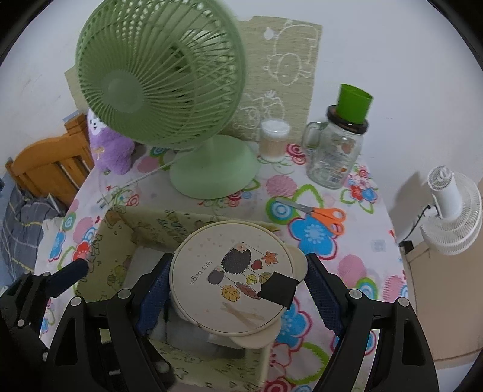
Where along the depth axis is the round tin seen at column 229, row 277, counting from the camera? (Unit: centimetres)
9.8cm

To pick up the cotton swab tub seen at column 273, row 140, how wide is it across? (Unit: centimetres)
5.3cm

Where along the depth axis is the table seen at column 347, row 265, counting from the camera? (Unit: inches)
9.3in

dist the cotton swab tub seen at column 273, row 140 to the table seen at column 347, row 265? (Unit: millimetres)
249mm

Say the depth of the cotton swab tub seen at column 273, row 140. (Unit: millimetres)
323mm

